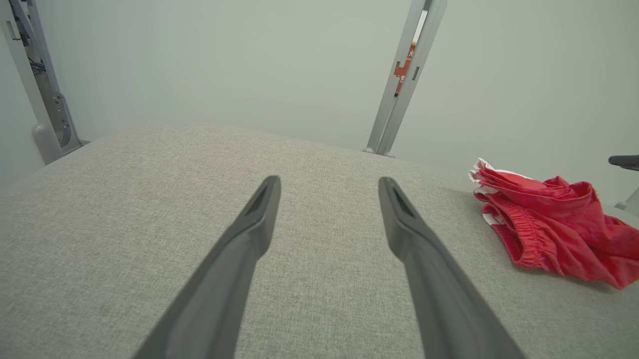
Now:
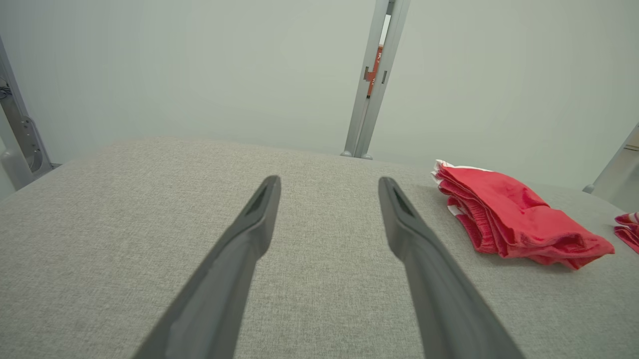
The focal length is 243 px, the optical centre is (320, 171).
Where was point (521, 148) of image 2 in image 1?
[555, 157]
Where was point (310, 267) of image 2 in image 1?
[340, 268]
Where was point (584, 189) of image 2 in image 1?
[616, 205]
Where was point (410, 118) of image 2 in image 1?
[439, 118]
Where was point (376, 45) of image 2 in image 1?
[409, 41]
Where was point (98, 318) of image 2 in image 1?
[124, 304]
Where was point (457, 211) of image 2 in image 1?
[493, 220]
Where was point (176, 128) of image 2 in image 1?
[200, 113]
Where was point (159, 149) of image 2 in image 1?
[186, 133]
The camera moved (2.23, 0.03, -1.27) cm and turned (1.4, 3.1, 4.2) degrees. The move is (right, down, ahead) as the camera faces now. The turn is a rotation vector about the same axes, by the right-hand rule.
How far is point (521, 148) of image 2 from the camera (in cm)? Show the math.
In image 1: (555, 157)
Lens distortion: too large to triangulate
Depth by eye ≈ 81.2 cm
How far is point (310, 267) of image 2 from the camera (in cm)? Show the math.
In image 1: (340, 268)
Lens distortion: small
Without the rotation = (340, 268) rotated by (-1.4, -3.1, -4.2) degrees = (334, 273)
Shift in x = 334 - 310 = 24 px
Pixels from centre = 334 - 320 = 14 px
Depth = (focal length · move right - pixels from centre · move ahead) / shift = (243 · 2.23 - 14 · (-1.27)) / 24 = (541.89 - (-17.78)) / 24 = 559.67 / 24 = 23.3 cm
